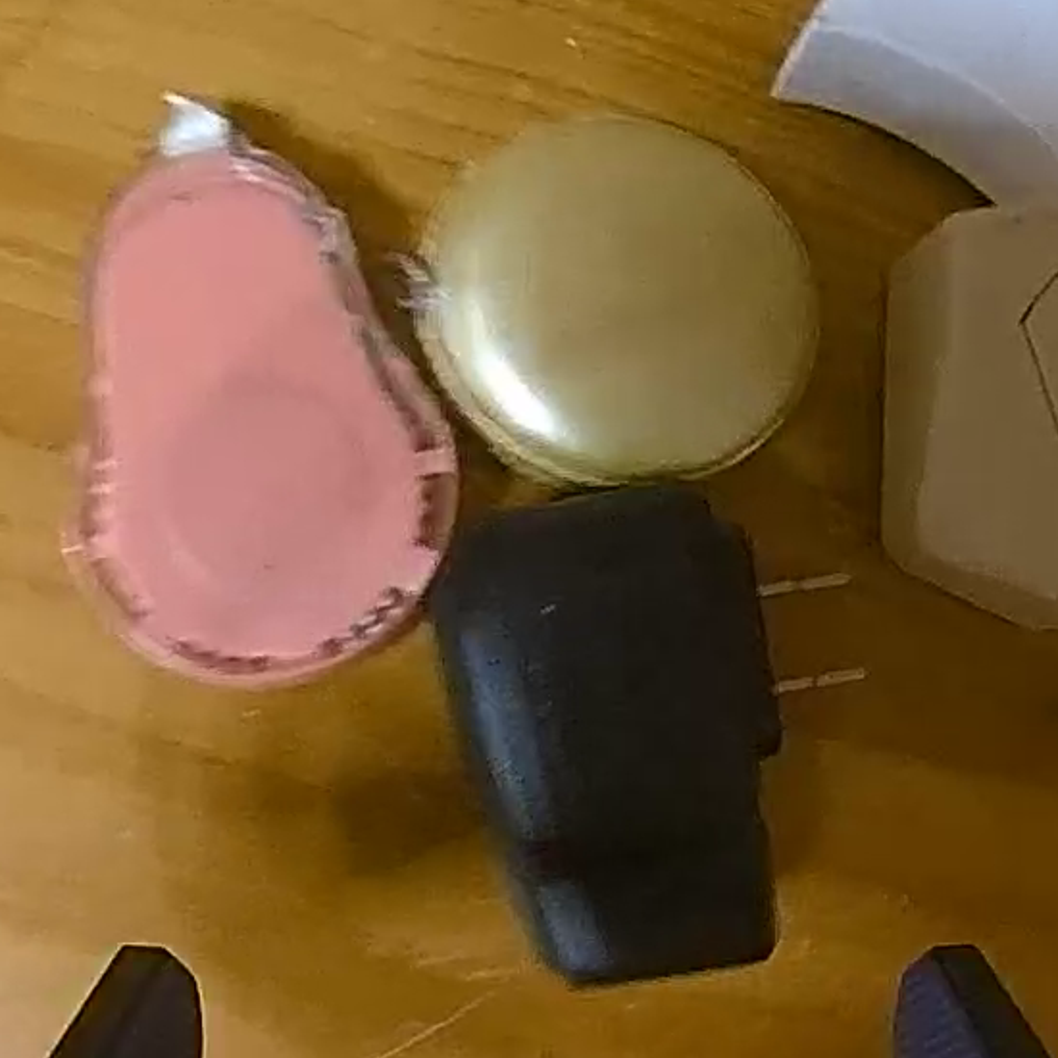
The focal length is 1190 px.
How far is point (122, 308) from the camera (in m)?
0.139
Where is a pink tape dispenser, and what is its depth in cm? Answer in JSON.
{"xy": [247, 449], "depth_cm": 14.0}
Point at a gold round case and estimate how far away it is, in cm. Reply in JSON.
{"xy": [622, 297], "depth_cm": 14.8}
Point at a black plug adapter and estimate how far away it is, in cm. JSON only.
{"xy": [610, 720], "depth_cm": 13.7}
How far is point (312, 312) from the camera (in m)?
0.142
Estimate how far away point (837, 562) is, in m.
0.169
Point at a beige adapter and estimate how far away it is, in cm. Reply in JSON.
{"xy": [1032, 412], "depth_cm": 14.9}
